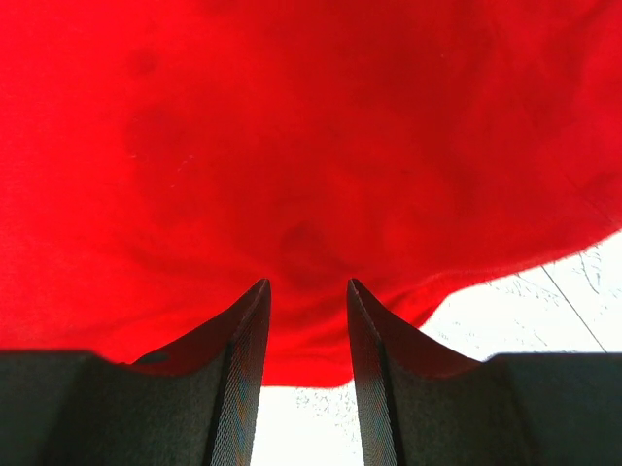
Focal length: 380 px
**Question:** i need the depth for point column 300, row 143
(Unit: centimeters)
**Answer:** 13.8 cm

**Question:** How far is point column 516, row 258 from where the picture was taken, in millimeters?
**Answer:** 149 mm

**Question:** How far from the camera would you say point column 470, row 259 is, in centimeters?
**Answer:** 15.1 cm

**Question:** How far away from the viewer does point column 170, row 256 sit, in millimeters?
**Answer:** 173 mm

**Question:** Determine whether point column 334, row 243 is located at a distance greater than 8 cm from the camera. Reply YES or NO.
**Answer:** YES

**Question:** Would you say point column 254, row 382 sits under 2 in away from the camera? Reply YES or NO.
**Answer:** NO

